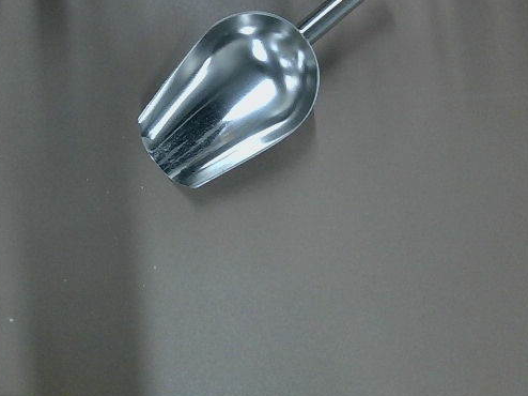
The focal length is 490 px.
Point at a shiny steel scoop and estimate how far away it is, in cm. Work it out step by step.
Pixel: (241, 91)
Edge pixels: (238, 14), (317, 93)
Span in pixels = √((317 - 238)² + (93 - 14)²) = 112 px
Physical span ≈ 8.1 cm
Depth = focal length · physical span / span in pixels = 490 · 8.1 / 112 = 35.4 cm
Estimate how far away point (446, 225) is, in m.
0.388
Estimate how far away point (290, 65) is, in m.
0.364
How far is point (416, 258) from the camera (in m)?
0.386
